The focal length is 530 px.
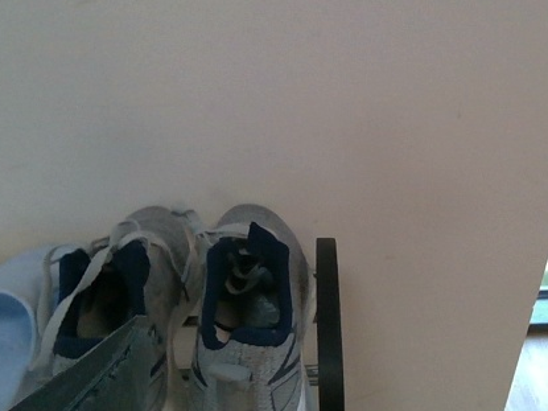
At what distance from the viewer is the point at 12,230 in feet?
1.820

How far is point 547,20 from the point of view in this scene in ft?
1.379

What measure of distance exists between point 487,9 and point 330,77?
0.461 ft

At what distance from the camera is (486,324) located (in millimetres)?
607

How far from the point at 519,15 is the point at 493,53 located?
36 millimetres

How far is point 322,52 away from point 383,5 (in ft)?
0.202

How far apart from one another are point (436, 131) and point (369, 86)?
0.078 meters

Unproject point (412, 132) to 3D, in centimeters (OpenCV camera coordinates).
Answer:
(12.9, -6.7, 47.8)

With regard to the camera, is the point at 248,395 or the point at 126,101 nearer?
the point at 248,395

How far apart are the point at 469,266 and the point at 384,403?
0.250 metres

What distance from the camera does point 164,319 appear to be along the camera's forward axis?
0.387m

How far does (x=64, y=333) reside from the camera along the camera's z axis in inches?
13.92

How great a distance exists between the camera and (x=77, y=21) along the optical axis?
0.443 m

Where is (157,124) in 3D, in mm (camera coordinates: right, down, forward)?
(-103, -72, 485)

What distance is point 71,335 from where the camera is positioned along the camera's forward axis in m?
0.355

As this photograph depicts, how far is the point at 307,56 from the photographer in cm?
44.6

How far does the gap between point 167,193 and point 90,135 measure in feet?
0.280

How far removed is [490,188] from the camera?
1.660 ft

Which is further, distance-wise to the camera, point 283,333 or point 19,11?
point 19,11

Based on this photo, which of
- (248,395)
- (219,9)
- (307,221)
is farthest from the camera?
(307,221)

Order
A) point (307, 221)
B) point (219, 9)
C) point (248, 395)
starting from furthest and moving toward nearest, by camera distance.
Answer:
point (307, 221), point (219, 9), point (248, 395)

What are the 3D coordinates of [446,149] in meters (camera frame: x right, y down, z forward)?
(0.164, -0.053, 0.486)

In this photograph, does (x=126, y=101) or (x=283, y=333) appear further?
(x=126, y=101)
